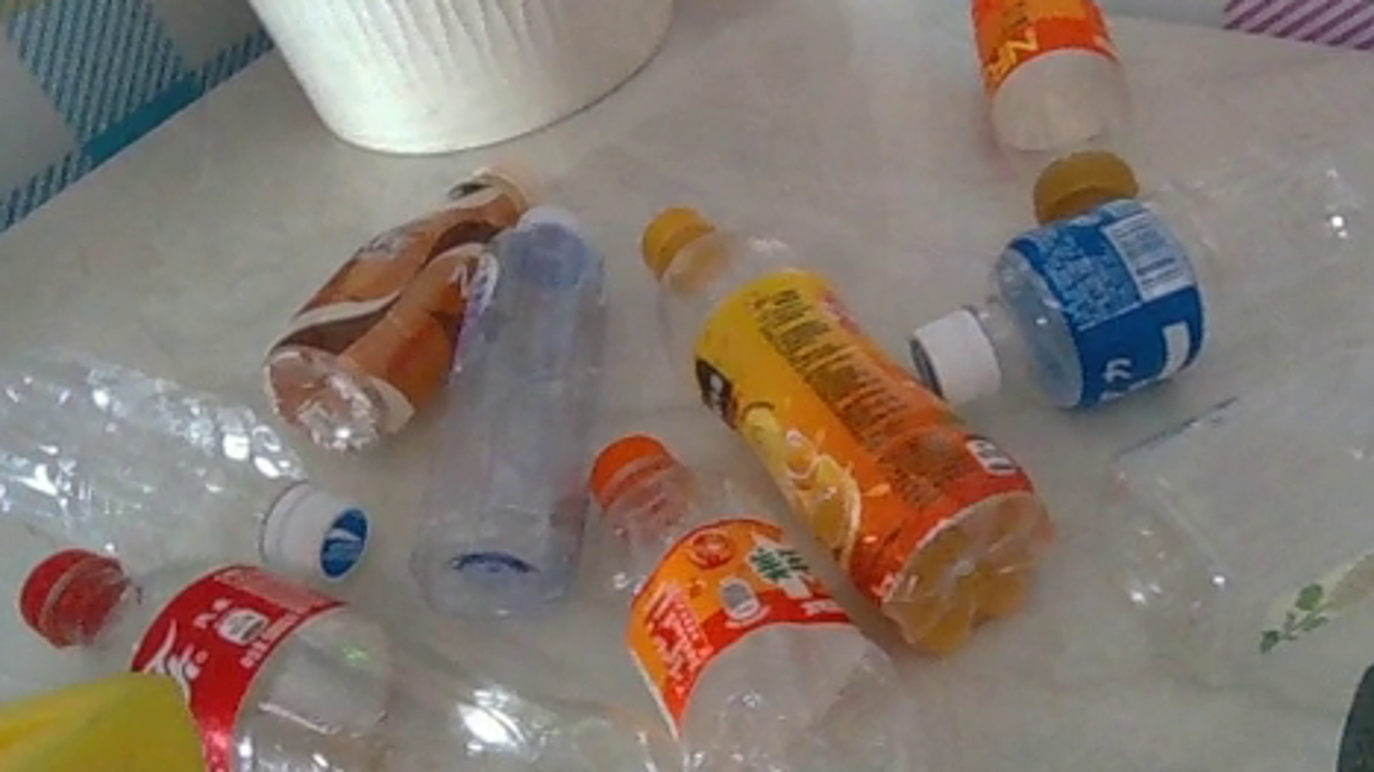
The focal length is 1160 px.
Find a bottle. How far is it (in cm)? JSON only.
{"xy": [142, 468], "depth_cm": 42.8}
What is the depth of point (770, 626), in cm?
30.8
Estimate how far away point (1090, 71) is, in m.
0.48
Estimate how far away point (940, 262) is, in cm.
48.3
